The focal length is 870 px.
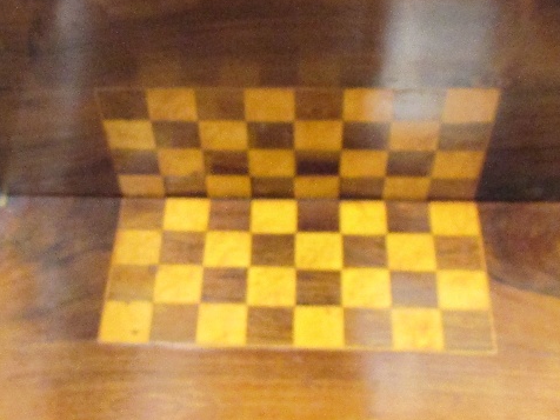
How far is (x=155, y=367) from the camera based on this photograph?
87cm

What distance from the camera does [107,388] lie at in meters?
0.86

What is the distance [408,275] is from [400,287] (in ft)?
0.06

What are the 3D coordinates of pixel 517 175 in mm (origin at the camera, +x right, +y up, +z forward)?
(257, 38, 973)

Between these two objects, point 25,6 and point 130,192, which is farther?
point 130,192

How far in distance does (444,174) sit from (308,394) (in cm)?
29

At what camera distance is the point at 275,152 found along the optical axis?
951 millimetres

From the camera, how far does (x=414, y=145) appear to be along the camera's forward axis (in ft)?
3.08

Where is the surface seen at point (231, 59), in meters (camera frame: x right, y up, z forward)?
(-0.05, 0.15, 0.85)

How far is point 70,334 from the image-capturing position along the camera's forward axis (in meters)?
0.89

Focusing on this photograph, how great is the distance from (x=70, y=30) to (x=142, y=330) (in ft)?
1.03

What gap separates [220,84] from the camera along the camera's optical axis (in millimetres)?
879

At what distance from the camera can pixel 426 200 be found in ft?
3.29

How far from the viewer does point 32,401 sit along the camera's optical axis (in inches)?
33.4

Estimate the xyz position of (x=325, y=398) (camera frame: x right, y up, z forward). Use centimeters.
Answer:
(4, -18, 85)

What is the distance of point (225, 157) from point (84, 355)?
0.26 meters

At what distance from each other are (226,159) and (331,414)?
297mm

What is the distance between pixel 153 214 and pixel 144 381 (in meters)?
0.21

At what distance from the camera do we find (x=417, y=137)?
3.05 feet

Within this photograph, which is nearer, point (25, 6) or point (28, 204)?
point (25, 6)
